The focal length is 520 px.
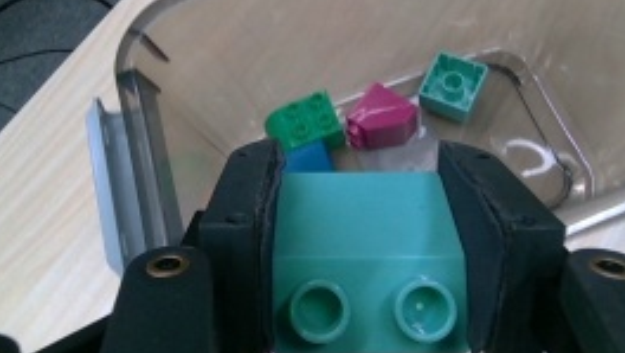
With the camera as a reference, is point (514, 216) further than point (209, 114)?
No

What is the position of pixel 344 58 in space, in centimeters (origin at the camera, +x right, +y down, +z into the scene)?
(2.0, -7.3, 31.4)

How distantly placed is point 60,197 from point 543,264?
1.187 feet

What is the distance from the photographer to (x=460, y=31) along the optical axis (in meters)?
0.319

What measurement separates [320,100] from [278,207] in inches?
9.04

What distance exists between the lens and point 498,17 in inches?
12.54

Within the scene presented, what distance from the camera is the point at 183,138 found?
0.848 feet

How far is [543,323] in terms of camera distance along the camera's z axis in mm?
78

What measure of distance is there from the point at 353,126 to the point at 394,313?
0.225m

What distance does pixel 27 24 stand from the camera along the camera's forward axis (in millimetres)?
1308

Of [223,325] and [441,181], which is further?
[441,181]

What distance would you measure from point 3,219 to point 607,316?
404mm

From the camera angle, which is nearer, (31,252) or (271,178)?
(271,178)

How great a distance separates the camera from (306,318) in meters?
0.086

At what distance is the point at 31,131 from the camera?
39.3cm

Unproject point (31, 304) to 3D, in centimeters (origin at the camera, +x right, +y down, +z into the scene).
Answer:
(-18.6, 8.5, 34.4)

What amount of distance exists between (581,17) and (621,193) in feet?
0.689

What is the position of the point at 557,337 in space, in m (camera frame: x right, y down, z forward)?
(0.035, 0.023, 0.074)

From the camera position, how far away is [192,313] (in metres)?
0.063

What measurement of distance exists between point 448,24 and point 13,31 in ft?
4.410

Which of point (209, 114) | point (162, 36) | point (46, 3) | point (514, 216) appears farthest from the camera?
point (46, 3)

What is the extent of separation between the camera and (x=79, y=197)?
1.196 feet

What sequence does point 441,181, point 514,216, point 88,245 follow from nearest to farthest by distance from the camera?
point 514,216 → point 441,181 → point 88,245
